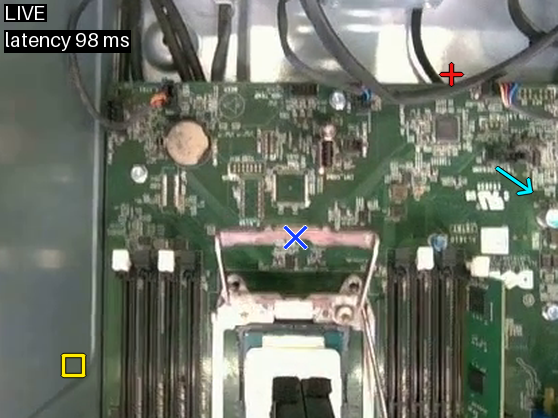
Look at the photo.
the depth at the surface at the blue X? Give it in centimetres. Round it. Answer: ~25 centimetres
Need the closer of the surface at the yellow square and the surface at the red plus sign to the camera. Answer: The surface at the yellow square
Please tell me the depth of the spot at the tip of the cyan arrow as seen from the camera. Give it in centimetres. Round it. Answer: ~25 centimetres
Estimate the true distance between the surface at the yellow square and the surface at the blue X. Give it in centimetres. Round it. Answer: ~11 centimetres
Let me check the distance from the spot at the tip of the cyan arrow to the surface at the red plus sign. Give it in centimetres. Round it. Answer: ~7 centimetres
